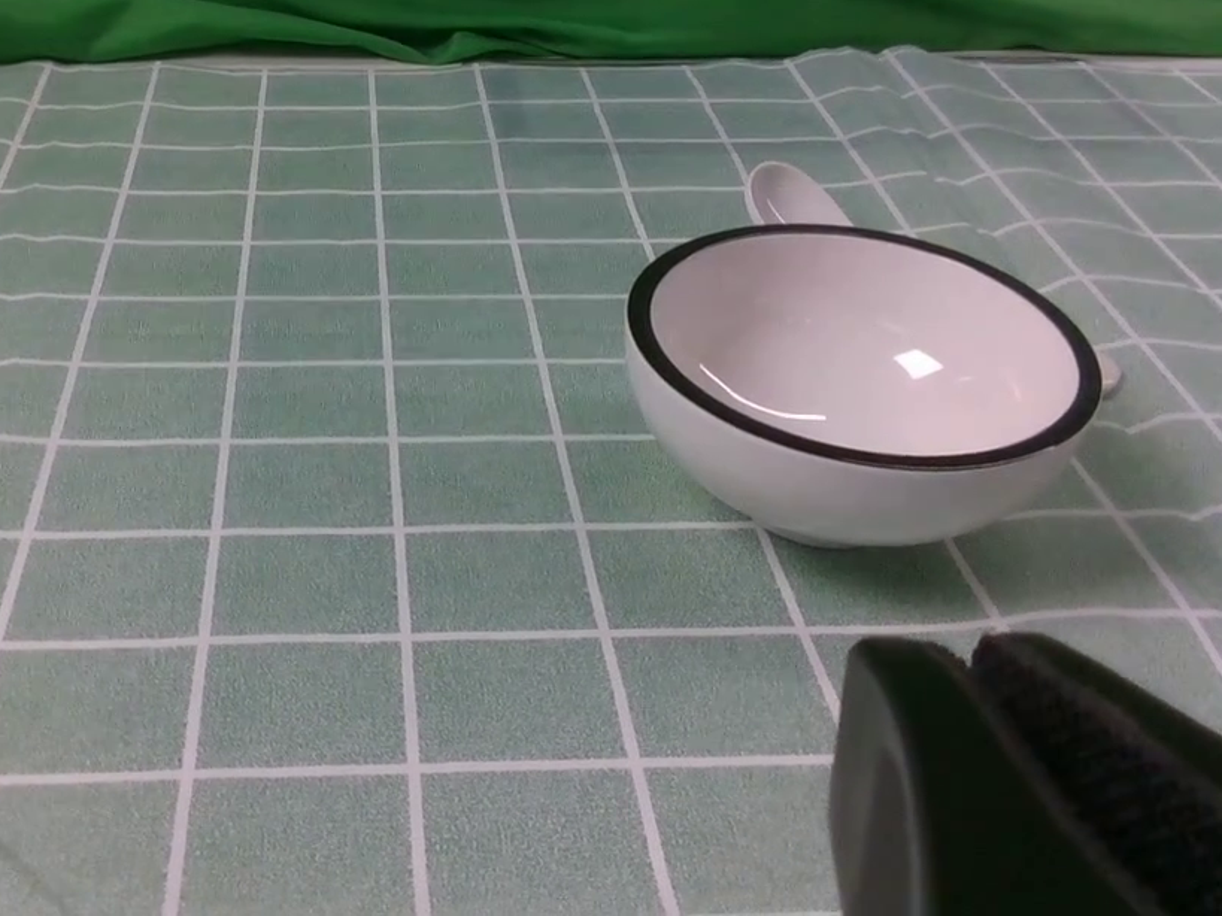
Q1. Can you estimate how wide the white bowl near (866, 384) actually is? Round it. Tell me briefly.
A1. Approximately 11cm.

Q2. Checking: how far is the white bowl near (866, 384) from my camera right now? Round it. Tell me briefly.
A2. Around 36cm.

